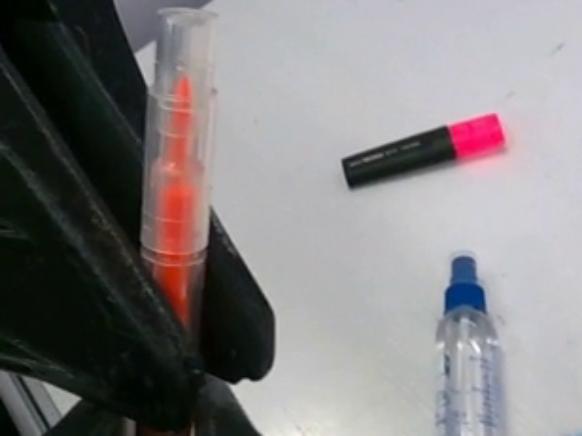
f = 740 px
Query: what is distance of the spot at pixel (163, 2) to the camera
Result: The spot at pixel (163, 2) sits about 74.1cm away.
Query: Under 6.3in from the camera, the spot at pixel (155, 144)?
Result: Yes
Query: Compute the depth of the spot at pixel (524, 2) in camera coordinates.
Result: Roughly 60.6cm from the viewpoint.
